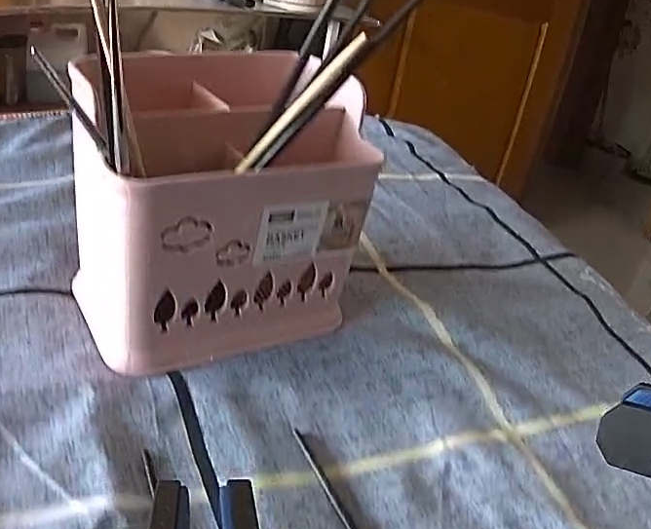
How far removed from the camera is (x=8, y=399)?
25.2cm

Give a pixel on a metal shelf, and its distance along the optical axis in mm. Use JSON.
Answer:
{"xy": [21, 2], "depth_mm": 1094}

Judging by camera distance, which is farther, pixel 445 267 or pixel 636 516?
pixel 445 267

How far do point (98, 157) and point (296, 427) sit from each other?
0.159 meters

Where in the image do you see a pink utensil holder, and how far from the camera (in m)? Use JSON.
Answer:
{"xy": [220, 238], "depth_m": 0.280}

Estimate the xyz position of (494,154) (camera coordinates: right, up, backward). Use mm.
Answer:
(570, 371, -1927)

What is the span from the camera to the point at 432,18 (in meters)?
1.542

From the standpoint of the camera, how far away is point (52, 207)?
402 millimetres

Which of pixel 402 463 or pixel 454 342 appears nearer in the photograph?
pixel 402 463

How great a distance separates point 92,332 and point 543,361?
11.13 inches

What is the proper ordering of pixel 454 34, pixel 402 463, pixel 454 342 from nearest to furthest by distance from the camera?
pixel 402 463 → pixel 454 342 → pixel 454 34

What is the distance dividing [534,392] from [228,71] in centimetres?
26.3

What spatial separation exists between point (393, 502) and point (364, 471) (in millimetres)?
21

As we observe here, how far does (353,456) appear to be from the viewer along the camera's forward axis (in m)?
0.281

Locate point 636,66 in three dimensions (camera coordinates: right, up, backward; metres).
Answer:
(1.946, 1.242, -3.188)

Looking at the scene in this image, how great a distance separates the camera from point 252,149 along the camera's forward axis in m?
0.275

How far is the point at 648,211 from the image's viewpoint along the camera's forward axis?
3.144 m

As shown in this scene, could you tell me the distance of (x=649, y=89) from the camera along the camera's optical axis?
3329 mm

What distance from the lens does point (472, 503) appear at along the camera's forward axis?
0.270 meters
